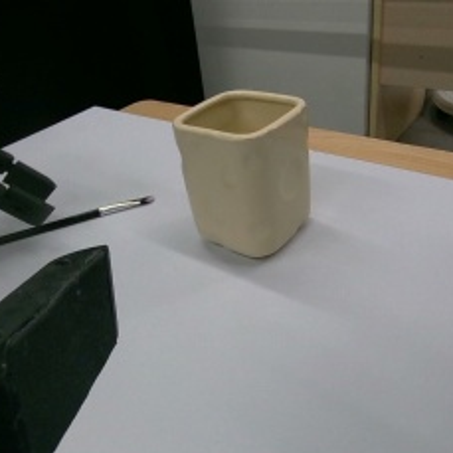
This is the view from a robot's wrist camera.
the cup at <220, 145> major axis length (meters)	0.132
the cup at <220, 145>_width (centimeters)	9.3
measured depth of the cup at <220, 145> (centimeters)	28.5
